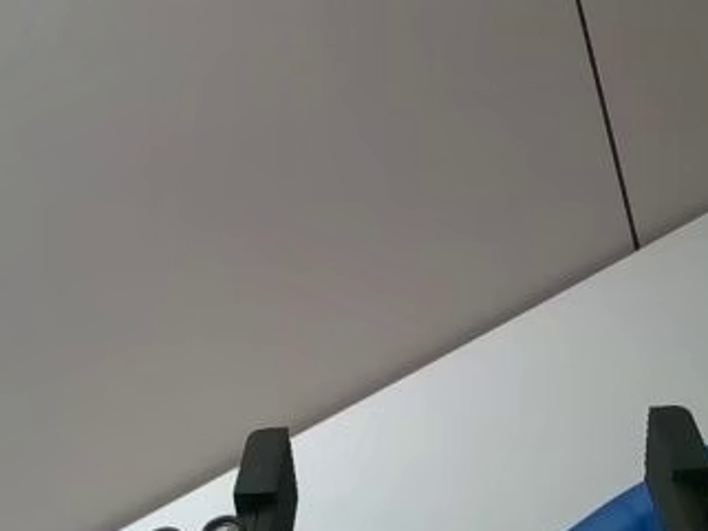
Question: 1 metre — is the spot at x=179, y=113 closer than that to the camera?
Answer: yes

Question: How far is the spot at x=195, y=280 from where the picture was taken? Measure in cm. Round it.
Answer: 52 centimetres

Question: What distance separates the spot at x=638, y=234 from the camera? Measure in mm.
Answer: 652 millimetres

